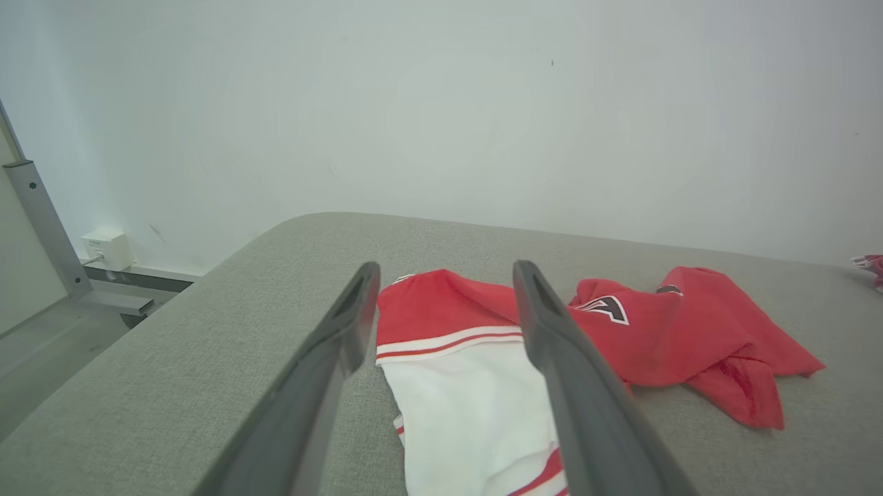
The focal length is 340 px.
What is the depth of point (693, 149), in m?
0.603
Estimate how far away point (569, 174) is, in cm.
64.7
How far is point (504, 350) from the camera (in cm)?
24.7
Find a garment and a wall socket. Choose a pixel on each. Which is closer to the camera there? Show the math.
Garment: at (688, 333), depth ≈ 26.7 cm
Wall socket: at (105, 242), depth ≈ 80.0 cm
Comparison: 26.7 < 80.0
Answer: garment
